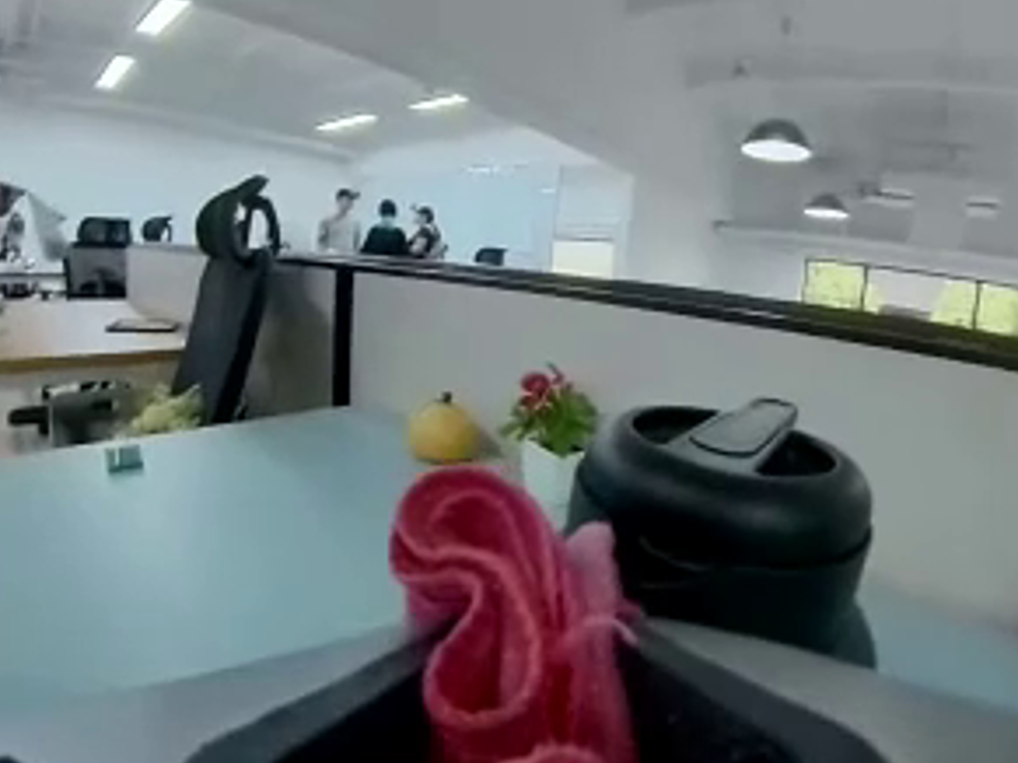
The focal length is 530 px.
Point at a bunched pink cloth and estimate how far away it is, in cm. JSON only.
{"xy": [526, 729], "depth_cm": 7.7}
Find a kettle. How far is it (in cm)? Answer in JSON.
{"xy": [732, 502], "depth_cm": 12.6}
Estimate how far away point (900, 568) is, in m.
0.444
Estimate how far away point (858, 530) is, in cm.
12.6
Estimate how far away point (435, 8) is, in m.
3.003
